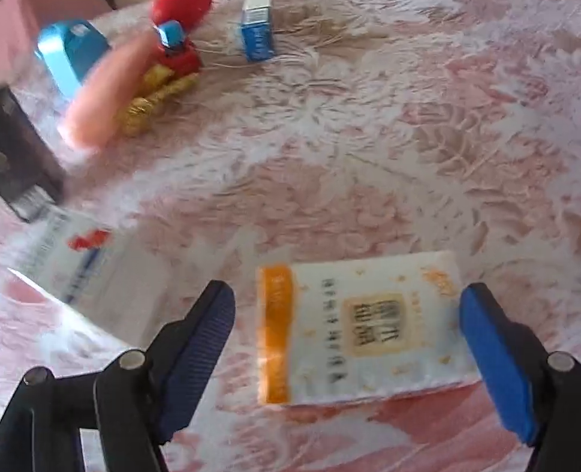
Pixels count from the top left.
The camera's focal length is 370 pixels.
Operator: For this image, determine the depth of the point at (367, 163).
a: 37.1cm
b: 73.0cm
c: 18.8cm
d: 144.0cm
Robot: c
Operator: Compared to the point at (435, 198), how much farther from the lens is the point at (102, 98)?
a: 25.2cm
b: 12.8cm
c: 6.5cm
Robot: c
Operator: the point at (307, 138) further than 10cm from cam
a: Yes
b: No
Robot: a
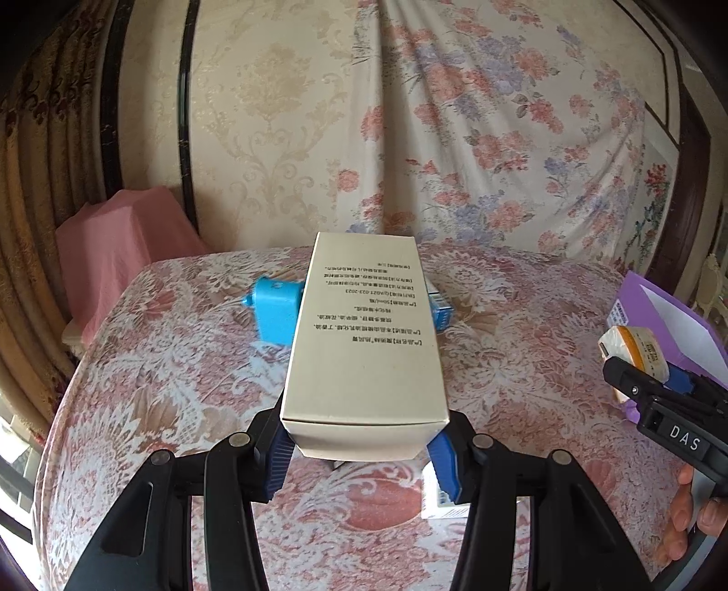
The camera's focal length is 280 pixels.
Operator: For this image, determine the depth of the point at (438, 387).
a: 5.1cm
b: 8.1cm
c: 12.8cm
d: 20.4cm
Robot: b
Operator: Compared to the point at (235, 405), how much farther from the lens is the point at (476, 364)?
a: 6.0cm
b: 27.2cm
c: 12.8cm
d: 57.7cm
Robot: a
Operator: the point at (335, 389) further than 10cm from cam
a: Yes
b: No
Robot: b
